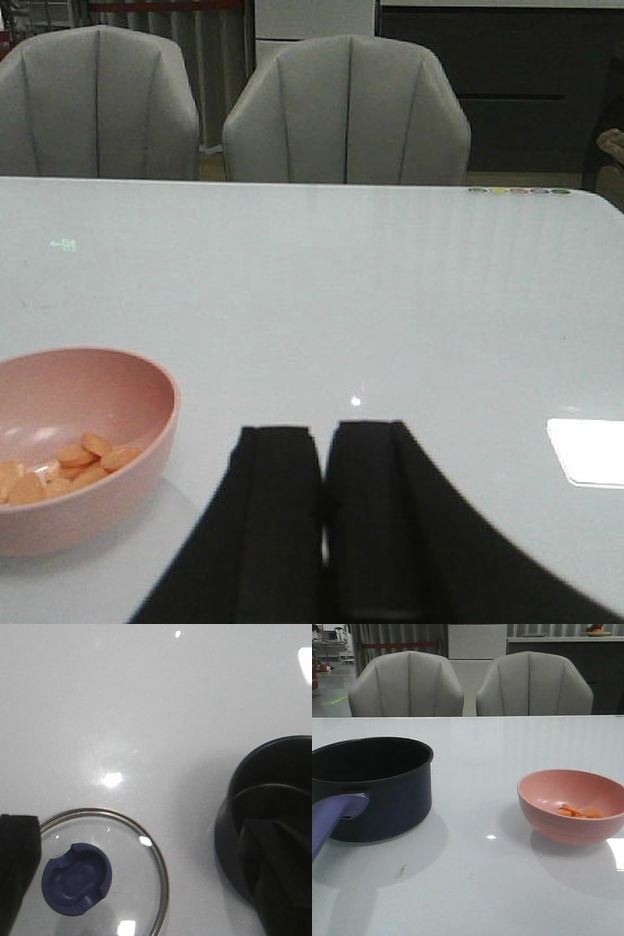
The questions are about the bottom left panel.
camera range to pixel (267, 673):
489 millimetres.
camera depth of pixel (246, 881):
102 millimetres.
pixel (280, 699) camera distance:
466 millimetres.
